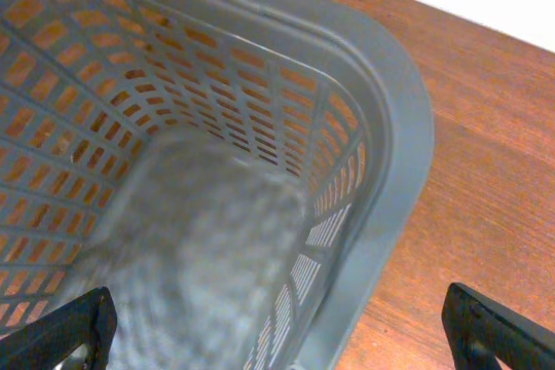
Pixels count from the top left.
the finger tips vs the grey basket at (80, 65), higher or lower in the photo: lower
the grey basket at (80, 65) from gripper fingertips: 28 cm
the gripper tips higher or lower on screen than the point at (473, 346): higher
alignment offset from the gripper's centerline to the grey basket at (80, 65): left 17 cm, then up 4 cm
